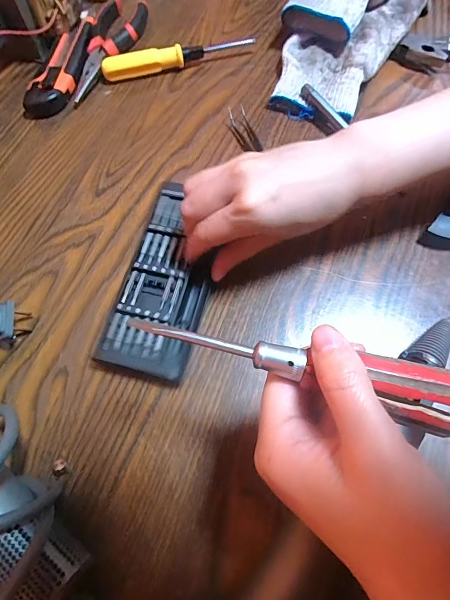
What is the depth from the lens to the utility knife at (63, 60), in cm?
37.6
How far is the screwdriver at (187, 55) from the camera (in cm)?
37.5
